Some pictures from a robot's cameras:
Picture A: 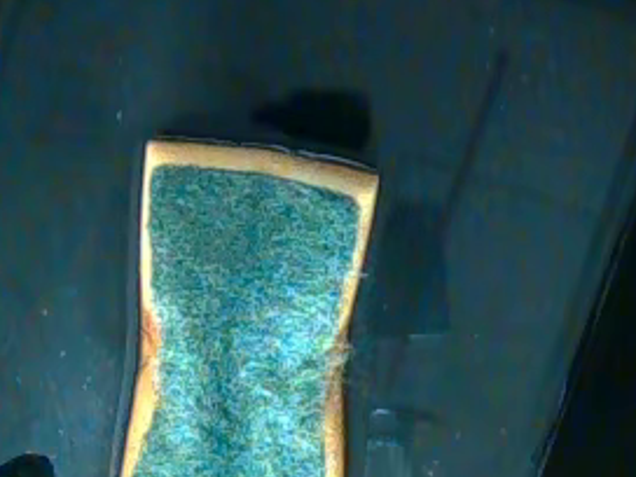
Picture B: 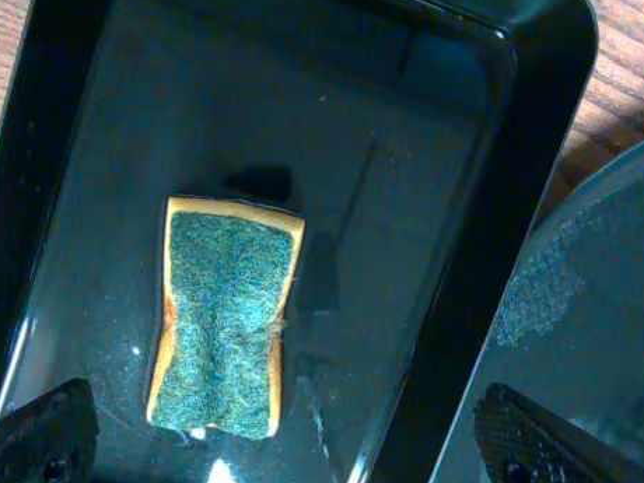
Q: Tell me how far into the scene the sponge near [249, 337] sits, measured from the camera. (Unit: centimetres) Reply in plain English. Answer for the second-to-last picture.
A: 17.6 cm, roughly.
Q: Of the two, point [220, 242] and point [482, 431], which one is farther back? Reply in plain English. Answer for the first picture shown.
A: The more distant is point [482, 431].
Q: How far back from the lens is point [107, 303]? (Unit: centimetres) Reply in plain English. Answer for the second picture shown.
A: 19.1 cm or so.
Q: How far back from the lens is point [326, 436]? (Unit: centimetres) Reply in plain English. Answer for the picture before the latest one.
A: Point [326, 436] sits about 18.4 cm away.
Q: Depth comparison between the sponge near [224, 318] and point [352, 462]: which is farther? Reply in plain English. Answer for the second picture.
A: Point [352, 462] is the farther one.
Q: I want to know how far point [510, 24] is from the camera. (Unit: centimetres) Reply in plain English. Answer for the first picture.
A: Maybe 19.2 cm.
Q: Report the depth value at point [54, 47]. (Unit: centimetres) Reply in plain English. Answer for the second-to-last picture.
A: About 19.2 cm.
